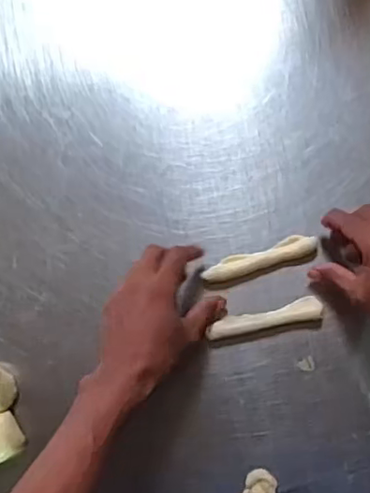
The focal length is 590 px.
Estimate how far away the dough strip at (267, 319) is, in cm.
59.4
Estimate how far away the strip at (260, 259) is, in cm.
60.2
